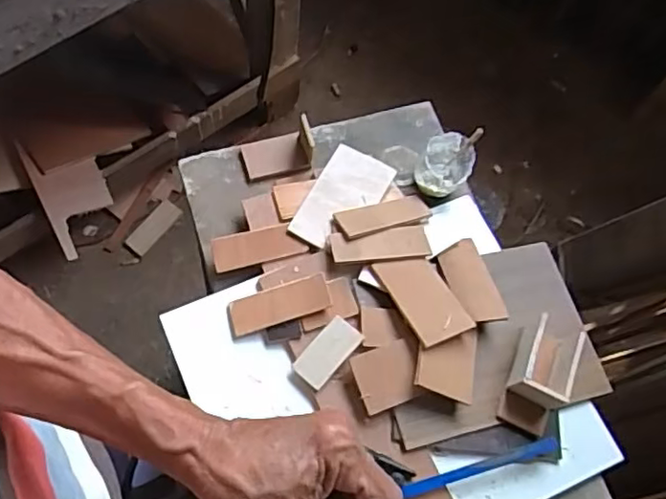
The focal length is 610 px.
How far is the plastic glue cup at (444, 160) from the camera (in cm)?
76.1
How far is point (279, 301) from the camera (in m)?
0.680
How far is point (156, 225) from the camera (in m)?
1.379
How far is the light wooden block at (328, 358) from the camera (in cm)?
66.3
